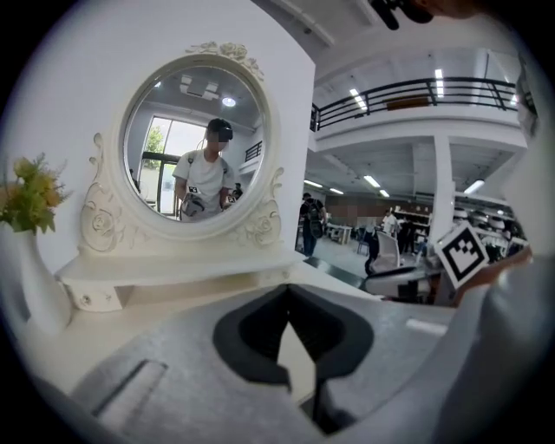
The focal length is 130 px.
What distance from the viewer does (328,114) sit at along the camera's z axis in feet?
8.631

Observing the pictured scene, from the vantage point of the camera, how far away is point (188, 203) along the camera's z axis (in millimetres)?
348

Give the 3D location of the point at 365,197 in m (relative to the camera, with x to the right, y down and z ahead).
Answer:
(3.317, -0.911, 4.760)

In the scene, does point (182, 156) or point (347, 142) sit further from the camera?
point (347, 142)

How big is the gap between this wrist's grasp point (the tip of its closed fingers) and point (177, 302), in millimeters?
359

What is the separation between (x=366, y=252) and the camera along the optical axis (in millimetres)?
4135

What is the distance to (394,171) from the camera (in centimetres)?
305.5

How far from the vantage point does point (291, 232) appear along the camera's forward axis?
25.24 inches

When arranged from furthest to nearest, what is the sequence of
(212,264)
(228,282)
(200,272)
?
(228,282) → (212,264) → (200,272)

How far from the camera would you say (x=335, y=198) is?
5.190m

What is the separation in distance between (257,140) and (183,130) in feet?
0.836

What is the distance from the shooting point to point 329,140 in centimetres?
247.4

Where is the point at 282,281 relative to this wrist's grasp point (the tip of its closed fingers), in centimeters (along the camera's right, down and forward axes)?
(-1.2, 16.3, 32.4)

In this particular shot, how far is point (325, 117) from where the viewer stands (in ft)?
8.880

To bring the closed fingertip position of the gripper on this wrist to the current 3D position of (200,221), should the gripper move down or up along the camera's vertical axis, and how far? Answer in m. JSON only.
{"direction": "up", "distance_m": 0.048}

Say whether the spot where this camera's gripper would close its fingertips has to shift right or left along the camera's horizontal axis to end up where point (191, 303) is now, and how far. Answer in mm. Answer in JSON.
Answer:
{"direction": "left", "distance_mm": 250}

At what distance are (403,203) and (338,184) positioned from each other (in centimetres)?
314.0

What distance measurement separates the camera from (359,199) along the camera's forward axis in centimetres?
483.2

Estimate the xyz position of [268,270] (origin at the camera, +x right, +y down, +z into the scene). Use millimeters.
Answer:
(-47, 160, 399)

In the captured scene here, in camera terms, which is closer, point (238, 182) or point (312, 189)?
point (238, 182)

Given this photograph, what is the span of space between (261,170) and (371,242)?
248.3 cm

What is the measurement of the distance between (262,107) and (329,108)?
134.71 inches

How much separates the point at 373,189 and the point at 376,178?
0.738 meters

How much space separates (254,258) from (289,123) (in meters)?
0.576

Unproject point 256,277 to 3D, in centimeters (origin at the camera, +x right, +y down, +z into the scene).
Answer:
(-8.8, 18.6, 40.0)

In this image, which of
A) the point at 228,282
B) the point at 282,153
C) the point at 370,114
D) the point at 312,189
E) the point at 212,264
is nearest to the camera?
the point at 212,264
